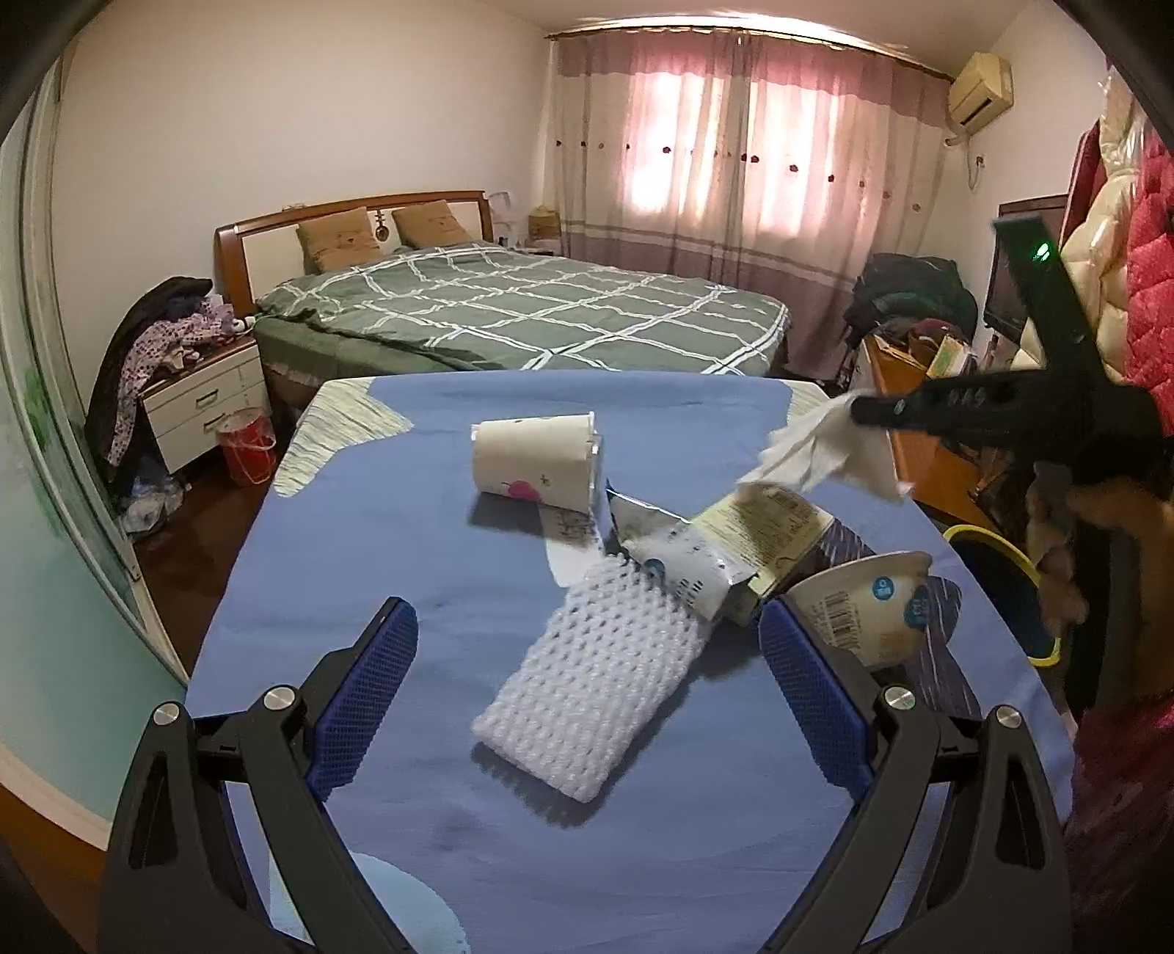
[request] Suppose both were swapped for identical balls at the same spots. Which ball would appear tinier, the nightstand at x=206, y=397 or the torn snack wrapper at x=704, y=558?
[reply] The nightstand
[request] Is it wrong to say the torn snack wrapper at x=704, y=558 isn't to the left of the nightstand at x=206, y=397?
[reply] No
[request] If you swept your eyes down from the top edge of the picture, which of the torn snack wrapper at x=704, y=558 or the nightstand at x=206, y=397 would you come to first?
[reply] The nightstand
[request] Which side of the tipped paper cup at x=536, y=463, right or left as the camera sees it, would you poke so that it slides closer to the nightstand at x=206, y=397?
[reply] Right
